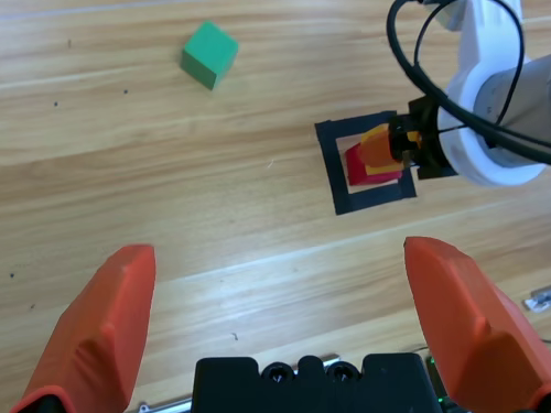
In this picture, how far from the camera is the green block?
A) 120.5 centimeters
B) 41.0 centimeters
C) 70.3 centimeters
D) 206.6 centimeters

B

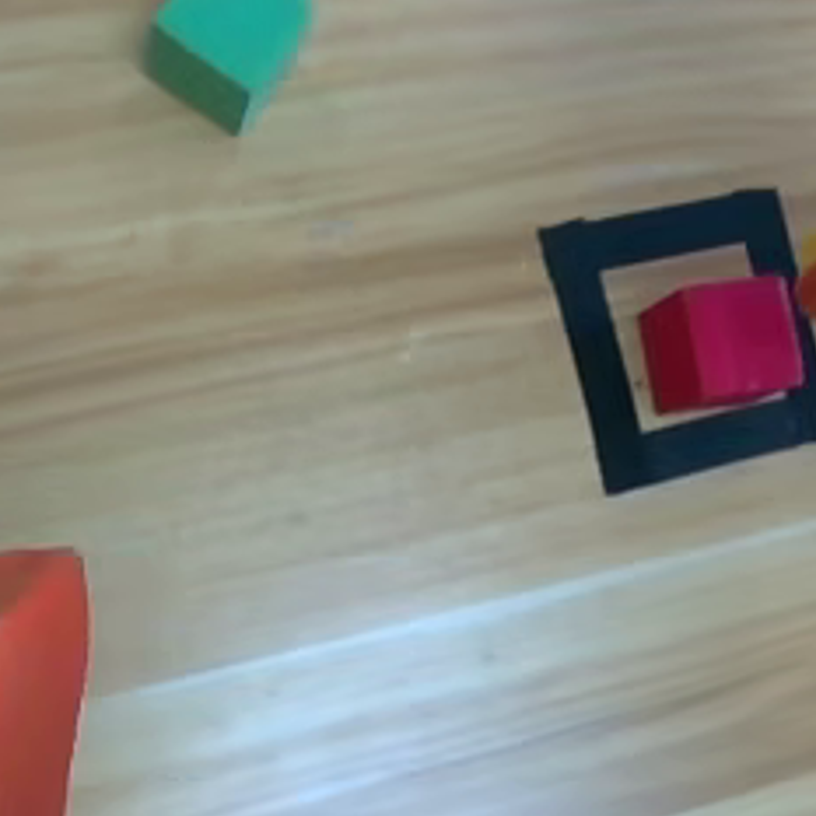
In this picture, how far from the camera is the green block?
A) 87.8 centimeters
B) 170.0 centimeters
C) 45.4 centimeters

C

